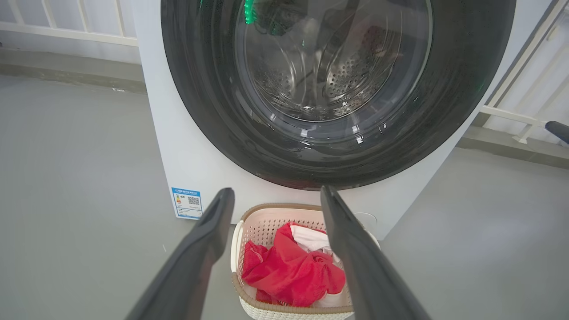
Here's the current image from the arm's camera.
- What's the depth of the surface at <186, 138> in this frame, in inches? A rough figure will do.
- 16 inches
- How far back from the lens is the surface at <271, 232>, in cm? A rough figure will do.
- 54 centimetres
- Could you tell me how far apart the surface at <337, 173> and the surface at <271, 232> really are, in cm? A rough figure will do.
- 23 centimetres
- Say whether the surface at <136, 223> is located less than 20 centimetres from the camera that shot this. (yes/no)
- no
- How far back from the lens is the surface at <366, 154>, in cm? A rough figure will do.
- 44 centimetres
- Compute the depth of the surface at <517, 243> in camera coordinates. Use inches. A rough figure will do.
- 33 inches
